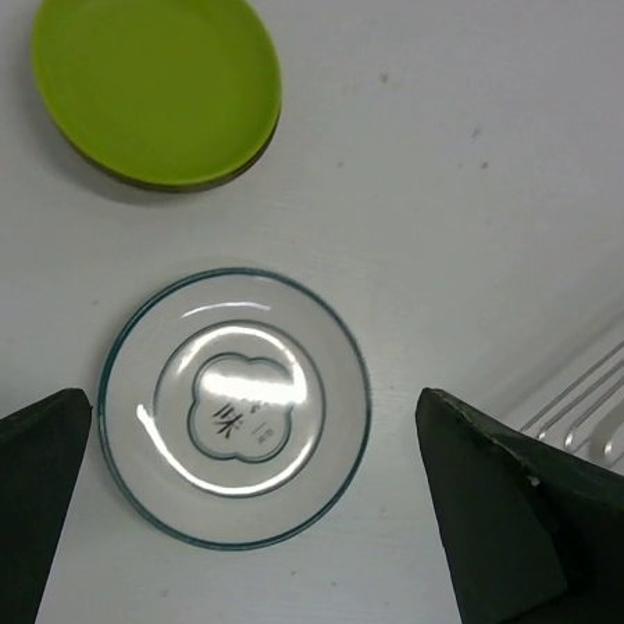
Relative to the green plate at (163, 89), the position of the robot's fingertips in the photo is lower.
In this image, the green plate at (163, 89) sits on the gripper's left.
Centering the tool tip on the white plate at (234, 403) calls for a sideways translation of 1.8 cm to the left.
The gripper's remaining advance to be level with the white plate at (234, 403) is 11.5 cm.
